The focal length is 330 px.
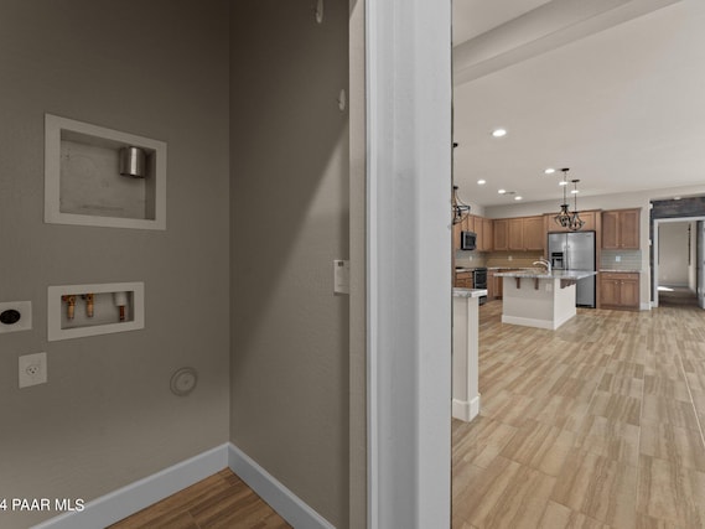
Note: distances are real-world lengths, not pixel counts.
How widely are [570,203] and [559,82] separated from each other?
21.1ft

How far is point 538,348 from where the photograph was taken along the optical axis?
162 inches

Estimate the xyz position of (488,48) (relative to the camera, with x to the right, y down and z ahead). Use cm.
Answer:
(90, -142, 217)

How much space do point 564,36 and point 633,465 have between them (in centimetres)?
250

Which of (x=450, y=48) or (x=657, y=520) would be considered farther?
(x=657, y=520)

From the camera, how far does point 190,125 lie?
165cm

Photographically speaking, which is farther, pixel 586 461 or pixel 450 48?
pixel 586 461

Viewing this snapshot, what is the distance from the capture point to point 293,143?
137 centimetres

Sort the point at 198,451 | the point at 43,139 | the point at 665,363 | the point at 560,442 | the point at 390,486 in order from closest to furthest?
the point at 390,486 → the point at 43,139 → the point at 198,451 → the point at 560,442 → the point at 665,363

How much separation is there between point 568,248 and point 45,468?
9027 millimetres

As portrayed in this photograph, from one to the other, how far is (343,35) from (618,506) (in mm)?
2346

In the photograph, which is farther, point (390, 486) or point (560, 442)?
point (560, 442)

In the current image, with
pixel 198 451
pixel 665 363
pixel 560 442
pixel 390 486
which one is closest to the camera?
pixel 390 486

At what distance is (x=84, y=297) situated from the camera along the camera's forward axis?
1.41 m

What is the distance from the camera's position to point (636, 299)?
6963 millimetres

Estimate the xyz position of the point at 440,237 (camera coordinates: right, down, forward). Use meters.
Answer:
(0.22, -0.07, 0.82)

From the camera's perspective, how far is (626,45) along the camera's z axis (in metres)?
2.21

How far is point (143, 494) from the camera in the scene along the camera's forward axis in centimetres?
151

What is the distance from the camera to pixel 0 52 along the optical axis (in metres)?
1.20

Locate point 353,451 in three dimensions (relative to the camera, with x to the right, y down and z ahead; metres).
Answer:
(0.00, 0.52, 0.93)

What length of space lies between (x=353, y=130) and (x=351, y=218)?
24 centimetres

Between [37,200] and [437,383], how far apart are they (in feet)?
5.13

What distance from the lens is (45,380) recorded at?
4.25 ft
